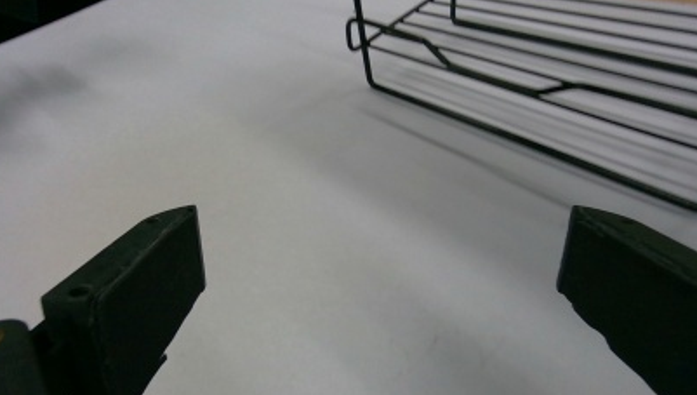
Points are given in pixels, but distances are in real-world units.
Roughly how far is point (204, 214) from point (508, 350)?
16.7 cm

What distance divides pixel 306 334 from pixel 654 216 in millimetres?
163

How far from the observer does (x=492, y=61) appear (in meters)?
0.267

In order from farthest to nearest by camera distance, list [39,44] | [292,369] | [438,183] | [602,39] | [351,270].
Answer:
1. [39,44]
2. [602,39]
3. [438,183]
4. [351,270]
5. [292,369]

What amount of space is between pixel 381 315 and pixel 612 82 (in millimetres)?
206

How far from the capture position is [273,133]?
0.838 ft

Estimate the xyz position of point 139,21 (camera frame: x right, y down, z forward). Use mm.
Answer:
(-249, -210, 442)

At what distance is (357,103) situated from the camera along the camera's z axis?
26.2 centimetres

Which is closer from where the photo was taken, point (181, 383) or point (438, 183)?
point (181, 383)

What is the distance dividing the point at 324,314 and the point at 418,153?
107 millimetres

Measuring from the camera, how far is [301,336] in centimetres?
15.9

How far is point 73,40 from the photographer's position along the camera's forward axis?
1.425 ft

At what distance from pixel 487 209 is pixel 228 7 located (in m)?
0.382

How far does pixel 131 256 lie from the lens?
68mm

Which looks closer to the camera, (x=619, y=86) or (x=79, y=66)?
(x=619, y=86)

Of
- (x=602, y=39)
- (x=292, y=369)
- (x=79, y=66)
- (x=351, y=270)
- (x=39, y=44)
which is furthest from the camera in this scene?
(x=39, y=44)

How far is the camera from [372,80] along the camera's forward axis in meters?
0.266

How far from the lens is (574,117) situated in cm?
21.9

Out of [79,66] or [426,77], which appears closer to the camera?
[426,77]

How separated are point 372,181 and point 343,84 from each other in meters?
0.104

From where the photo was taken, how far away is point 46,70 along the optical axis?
1.286ft

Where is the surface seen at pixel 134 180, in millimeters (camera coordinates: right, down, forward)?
(-141, -11, 246)

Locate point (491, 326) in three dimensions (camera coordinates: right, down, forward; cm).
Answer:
(5.6, 5.1, 15.0)
